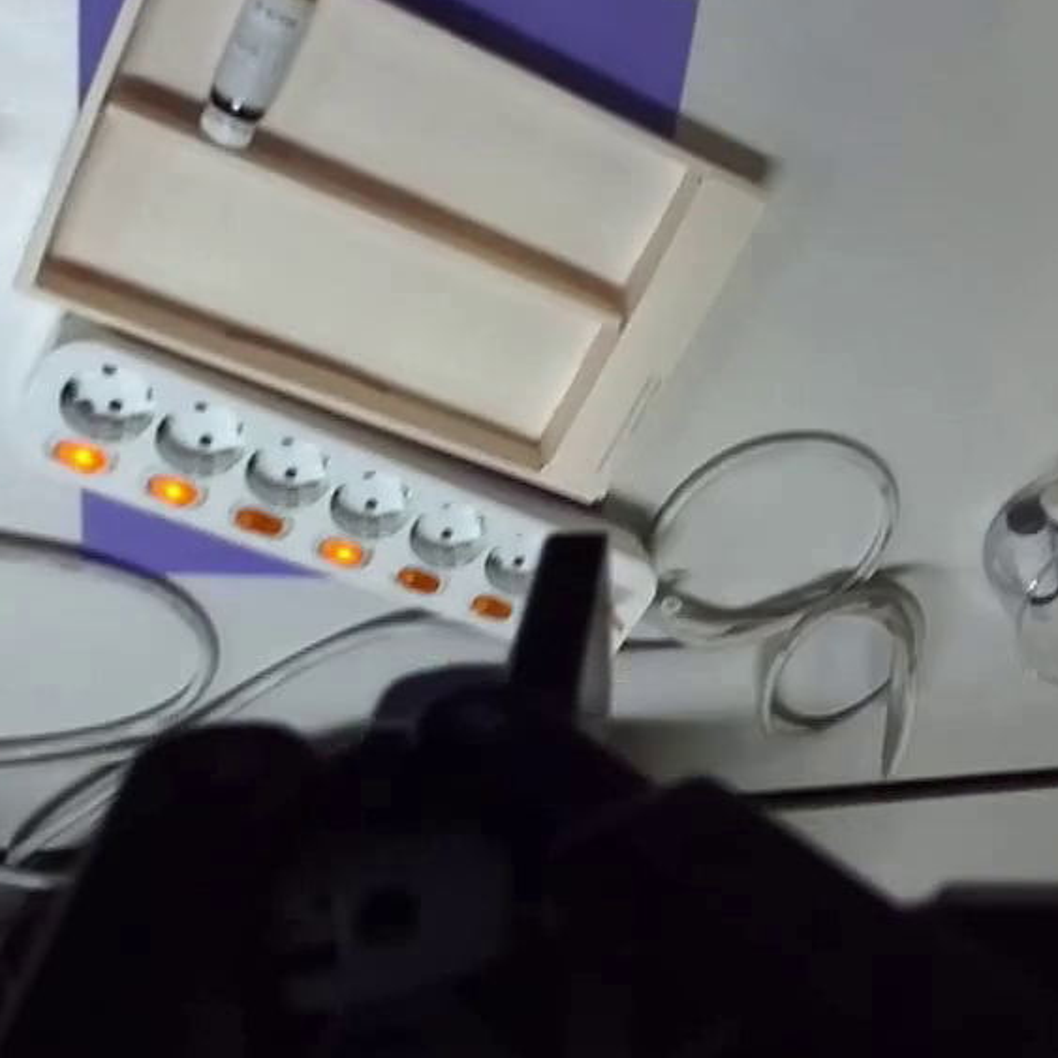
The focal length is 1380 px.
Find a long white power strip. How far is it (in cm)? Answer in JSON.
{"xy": [158, 435], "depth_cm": 62.7}
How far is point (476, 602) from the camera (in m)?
0.708
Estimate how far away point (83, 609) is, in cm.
69.2
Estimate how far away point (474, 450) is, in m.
0.679
